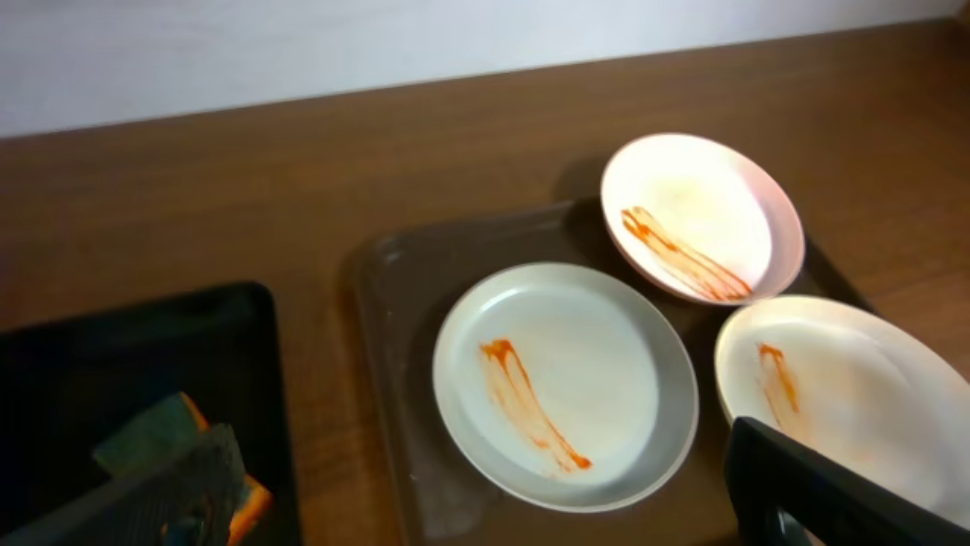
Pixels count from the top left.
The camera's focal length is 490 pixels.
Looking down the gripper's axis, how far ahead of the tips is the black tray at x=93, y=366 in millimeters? Estimated 211 mm.
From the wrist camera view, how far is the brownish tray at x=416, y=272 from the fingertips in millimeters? Roughly 332 mm.
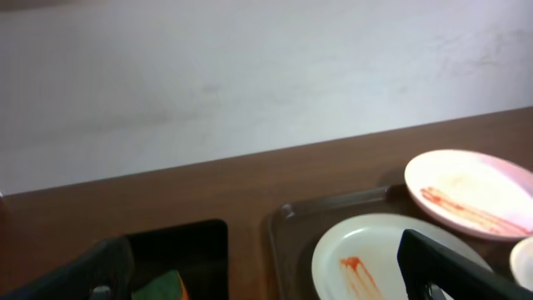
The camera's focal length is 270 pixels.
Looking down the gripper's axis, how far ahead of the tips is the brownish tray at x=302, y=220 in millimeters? Estimated 262 mm.
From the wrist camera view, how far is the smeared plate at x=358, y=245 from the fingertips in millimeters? Roughly 308 mm.
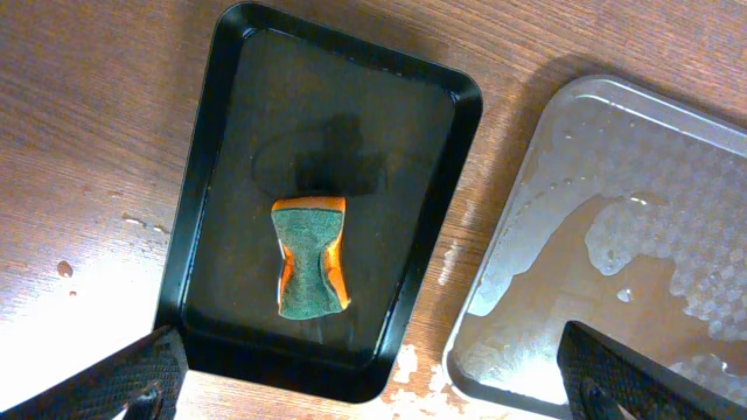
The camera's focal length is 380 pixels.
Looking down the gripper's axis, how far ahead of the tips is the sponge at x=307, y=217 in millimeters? Estimated 178 mm.
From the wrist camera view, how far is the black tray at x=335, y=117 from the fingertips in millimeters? Roughly 232 mm.
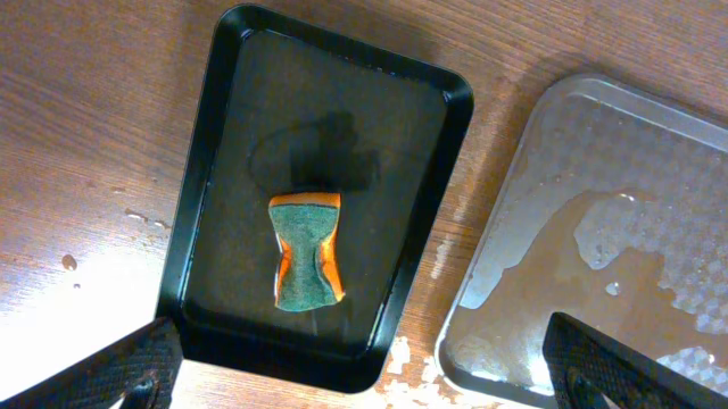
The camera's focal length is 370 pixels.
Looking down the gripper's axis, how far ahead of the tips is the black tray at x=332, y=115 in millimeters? Estimated 231 mm.
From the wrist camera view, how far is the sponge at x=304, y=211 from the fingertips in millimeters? Roughly 193 mm.
